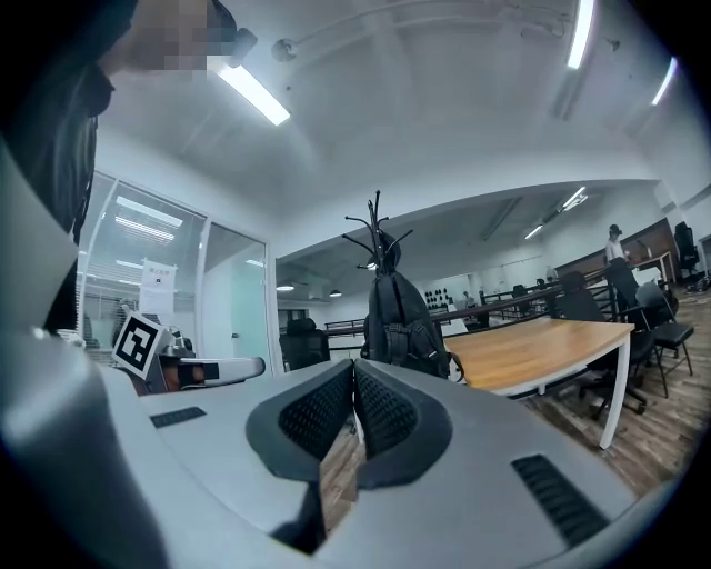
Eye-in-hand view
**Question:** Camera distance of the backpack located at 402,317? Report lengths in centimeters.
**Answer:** The depth is 61.1 centimeters.

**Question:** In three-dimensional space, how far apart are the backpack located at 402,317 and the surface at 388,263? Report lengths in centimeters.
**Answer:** About 28.6 centimeters, straight-line.

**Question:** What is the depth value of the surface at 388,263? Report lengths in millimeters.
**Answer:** Depth: 793 millimeters.

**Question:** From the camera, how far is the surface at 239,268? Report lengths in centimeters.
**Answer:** Its depth is about 195.9 centimeters.

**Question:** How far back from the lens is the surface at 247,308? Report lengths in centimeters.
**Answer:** That's 196.0 centimeters.

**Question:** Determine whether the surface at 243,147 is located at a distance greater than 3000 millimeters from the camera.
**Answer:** No.

